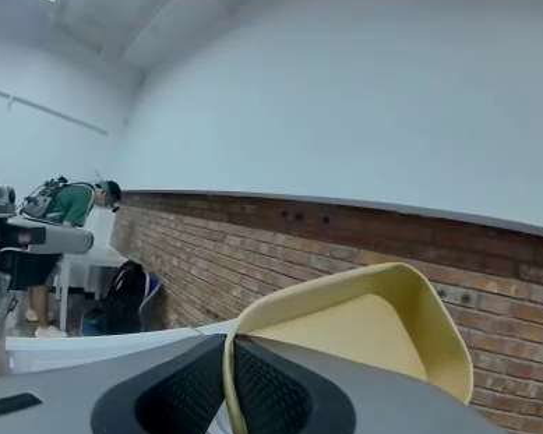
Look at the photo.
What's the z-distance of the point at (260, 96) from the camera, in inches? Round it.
40
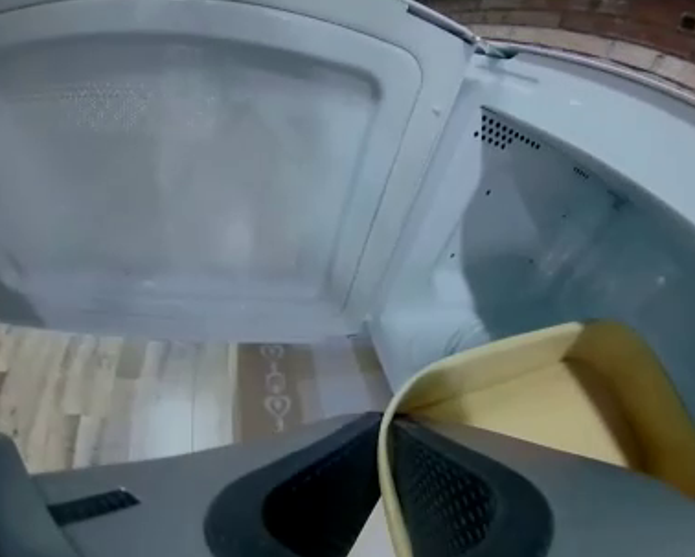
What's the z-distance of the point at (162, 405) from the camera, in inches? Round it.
34
